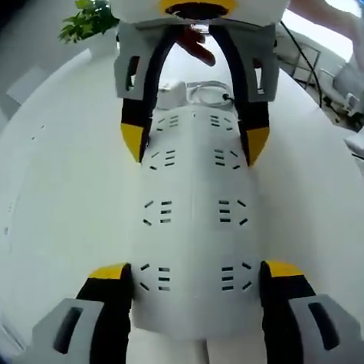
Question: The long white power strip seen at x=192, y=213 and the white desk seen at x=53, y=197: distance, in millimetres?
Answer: 176

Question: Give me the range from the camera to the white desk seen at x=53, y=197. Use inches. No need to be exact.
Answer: 6

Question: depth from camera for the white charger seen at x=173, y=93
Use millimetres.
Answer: 184

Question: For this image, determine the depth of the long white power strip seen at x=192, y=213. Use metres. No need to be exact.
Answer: 0.10

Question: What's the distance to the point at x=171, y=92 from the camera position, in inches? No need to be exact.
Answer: 7

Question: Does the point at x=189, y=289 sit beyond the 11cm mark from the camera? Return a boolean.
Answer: False

